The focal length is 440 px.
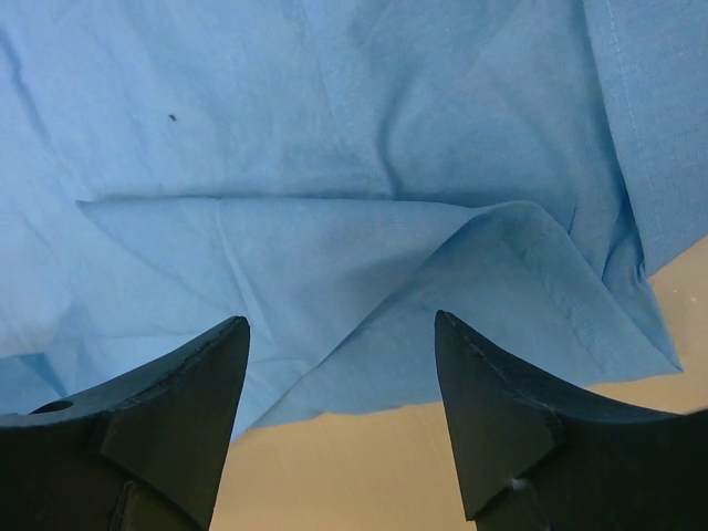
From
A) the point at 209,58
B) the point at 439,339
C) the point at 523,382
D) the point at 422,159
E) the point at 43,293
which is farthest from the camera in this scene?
the point at 43,293

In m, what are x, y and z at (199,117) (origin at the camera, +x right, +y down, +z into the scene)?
(-0.080, -0.077, 0.223)

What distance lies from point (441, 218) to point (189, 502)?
124 millimetres

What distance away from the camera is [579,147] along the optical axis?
0.15 m

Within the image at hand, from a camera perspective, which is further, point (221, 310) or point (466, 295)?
point (221, 310)

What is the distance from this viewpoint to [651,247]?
0.465 ft

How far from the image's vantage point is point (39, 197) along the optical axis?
294 mm

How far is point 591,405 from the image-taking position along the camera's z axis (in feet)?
0.23

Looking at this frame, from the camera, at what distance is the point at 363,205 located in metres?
0.18

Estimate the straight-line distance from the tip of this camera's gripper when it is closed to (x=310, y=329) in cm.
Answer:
7.1

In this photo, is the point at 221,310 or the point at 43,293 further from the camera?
the point at 43,293

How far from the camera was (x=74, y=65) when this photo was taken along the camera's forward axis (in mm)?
250

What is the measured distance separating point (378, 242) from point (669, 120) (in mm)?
106

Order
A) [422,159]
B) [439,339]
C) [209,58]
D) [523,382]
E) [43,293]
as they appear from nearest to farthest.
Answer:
[523,382] < [439,339] < [422,159] < [209,58] < [43,293]

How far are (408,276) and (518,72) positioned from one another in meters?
0.09

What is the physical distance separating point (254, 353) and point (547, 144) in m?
0.17

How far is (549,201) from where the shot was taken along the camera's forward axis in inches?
6.26

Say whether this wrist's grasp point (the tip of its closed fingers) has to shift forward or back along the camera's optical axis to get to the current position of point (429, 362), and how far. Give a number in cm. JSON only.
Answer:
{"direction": "forward", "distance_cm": 5.3}

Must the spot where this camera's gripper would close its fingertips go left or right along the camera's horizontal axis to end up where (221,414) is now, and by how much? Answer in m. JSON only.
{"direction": "left", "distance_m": 0.032}

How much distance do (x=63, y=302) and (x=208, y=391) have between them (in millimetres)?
266

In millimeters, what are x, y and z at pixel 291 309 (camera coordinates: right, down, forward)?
(-32, 20, 216)

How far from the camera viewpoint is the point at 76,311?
0.31 metres

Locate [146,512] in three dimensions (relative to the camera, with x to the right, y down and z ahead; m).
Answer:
(-0.038, 0.044, 0.078)

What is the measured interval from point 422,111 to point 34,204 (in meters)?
0.28

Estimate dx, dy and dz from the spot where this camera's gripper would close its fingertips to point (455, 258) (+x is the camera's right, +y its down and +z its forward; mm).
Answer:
(46, -23, 32)

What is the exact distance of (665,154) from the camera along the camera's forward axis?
5.25 inches

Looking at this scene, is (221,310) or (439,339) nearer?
(439,339)
